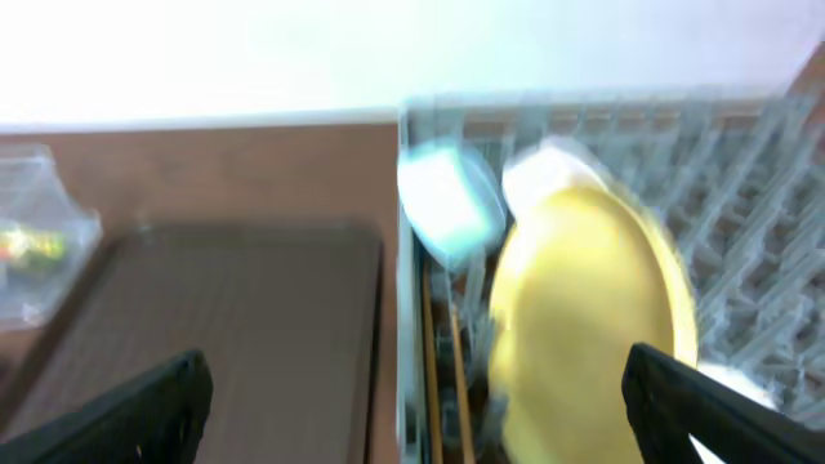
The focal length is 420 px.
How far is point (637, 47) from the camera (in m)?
0.551
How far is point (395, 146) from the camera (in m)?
0.579
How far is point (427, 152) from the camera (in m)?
0.373
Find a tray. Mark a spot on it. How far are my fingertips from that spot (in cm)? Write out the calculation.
Where the fingertips would meet: at (407, 383), depth: about 9.5 cm
Tray: at (259, 294), depth: about 41.1 cm
Ahead = object depth - fingertip depth = 41.1 - 9.5 = 31.6 cm
Right of the fingertips: about -14.6 cm
Down from the fingertips: about 2.9 cm
Total distance = sqrt(ahead^2 + right^2 + down^2) = sqrt(31.6^2 + (-14.6)^2 + 2.9^2) = 34.9 cm
